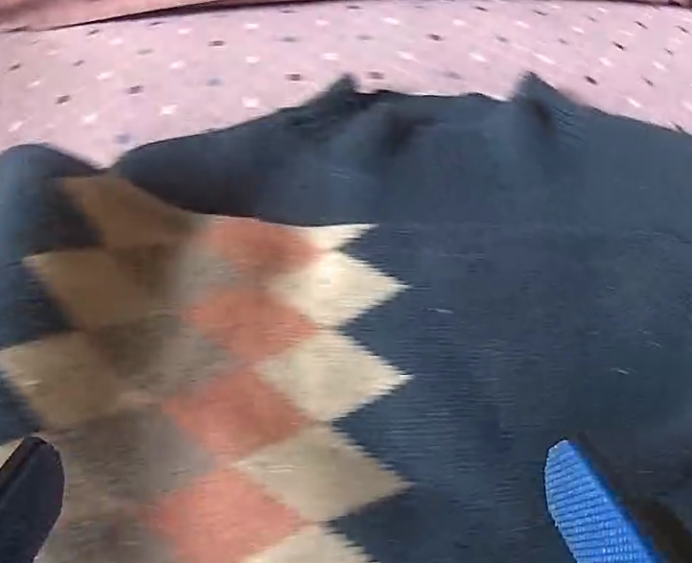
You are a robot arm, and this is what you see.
| camera depth of the point at (x=300, y=523) | 18.6 centimetres |
| camera depth of the point at (x=28, y=260) | 21.2 centimetres |
| camera depth of the point at (x=380, y=40) | 39.8 centimetres |
| camera depth of the point at (x=36, y=358) | 19.3 centimetres |
